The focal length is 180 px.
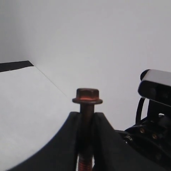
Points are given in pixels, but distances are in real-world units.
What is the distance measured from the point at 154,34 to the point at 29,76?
0.506 m

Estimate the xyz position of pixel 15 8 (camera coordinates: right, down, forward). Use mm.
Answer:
(-306, -339, 765)

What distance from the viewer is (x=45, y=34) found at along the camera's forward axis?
0.752m

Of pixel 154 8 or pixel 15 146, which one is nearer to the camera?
pixel 15 146

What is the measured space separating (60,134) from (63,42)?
681 millimetres

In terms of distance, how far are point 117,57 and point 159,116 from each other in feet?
1.599

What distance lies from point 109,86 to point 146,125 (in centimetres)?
54.1

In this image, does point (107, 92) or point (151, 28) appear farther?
point (107, 92)

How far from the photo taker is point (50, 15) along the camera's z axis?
718 mm

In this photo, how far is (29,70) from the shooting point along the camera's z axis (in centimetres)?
76.9

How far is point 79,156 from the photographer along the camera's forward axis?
11.4 cm

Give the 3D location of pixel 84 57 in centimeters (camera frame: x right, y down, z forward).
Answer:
(-0.2, -11.5, 71.5)

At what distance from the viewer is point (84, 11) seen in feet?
2.172

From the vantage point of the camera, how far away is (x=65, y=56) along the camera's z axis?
74.8 cm

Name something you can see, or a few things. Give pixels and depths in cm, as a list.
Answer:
- copper-coloured bolt [87,97]: 11.0 cm

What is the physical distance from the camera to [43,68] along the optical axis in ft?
2.644

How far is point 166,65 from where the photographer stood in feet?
2.005
